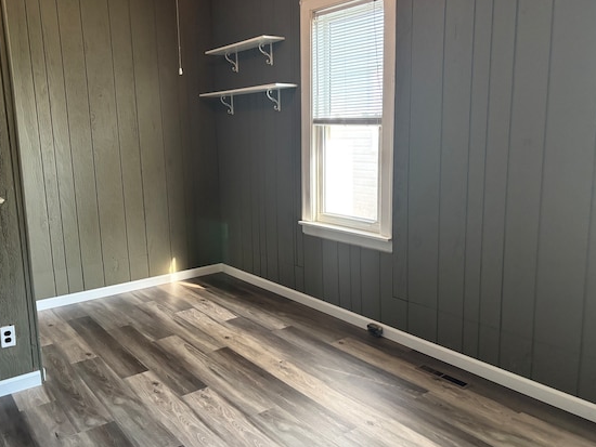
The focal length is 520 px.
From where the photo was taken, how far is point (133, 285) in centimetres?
442

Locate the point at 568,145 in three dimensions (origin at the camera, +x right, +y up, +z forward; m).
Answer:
(1.21, 0.35, 2.35)

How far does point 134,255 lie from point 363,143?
2.24 m

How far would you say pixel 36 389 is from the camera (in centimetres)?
276

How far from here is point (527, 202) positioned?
8.31 feet

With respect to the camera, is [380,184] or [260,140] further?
[260,140]

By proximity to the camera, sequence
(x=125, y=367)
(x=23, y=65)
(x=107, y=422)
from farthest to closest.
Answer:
(x=23, y=65), (x=125, y=367), (x=107, y=422)

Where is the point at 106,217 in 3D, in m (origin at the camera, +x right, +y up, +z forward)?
(-1.58, 0.05, 4.21)

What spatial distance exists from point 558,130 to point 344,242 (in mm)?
1577

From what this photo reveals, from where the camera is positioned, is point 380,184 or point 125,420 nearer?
point 125,420

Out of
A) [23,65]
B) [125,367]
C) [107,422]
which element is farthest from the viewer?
[23,65]

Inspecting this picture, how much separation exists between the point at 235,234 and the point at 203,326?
1265 millimetres

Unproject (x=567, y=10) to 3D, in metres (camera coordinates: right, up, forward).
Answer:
(1.17, 0.93, 2.29)

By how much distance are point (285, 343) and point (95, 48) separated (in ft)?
8.88

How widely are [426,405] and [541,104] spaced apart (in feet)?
5.03

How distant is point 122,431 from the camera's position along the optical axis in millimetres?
2369

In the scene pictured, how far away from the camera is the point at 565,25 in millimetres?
2302

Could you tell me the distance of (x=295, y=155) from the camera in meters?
3.88

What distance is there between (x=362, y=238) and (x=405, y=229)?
1.16ft

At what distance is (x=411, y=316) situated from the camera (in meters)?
3.19

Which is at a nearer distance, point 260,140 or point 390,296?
point 390,296

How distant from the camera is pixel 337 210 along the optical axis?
12.1 feet

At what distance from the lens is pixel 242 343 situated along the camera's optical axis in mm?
3328
